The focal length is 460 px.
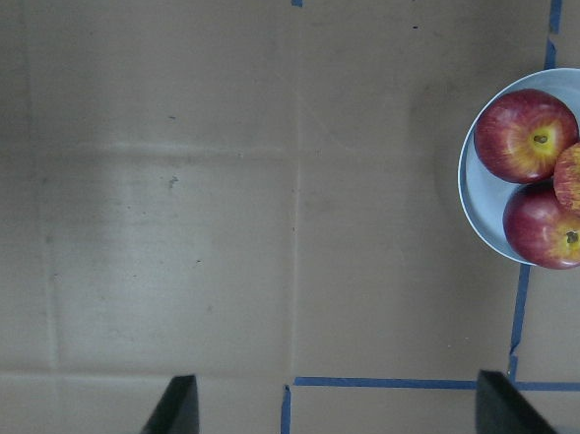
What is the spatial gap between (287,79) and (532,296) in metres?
0.327

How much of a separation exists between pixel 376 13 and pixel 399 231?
0.204m

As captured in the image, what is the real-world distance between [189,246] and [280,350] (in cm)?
14.3

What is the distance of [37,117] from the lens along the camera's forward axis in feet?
1.430

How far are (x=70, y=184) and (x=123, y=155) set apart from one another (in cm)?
6.0

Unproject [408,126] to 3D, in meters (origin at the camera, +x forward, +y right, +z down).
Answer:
(0.430, 0.111, -0.086)

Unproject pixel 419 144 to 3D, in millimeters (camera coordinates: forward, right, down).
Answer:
(433, 124, -69)

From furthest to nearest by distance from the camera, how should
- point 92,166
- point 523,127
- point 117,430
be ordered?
point 117,430 > point 92,166 > point 523,127

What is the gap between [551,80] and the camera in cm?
40.6

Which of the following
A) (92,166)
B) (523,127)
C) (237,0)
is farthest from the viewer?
(92,166)

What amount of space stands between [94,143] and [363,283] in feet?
0.970

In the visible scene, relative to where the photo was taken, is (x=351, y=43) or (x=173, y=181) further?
(x=173, y=181)

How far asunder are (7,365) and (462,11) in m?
0.572

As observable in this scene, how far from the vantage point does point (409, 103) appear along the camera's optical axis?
16.78 inches

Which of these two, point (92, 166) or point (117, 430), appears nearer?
point (92, 166)

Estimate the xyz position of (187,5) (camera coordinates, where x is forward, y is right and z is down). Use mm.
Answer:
(415, -92, -191)

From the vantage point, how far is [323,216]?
17.61 inches

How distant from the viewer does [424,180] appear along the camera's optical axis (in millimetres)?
439

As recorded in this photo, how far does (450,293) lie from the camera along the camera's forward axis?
0.460 m

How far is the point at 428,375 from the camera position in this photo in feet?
1.564

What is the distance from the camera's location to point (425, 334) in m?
0.468

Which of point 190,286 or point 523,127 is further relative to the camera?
point 190,286

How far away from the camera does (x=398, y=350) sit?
472mm
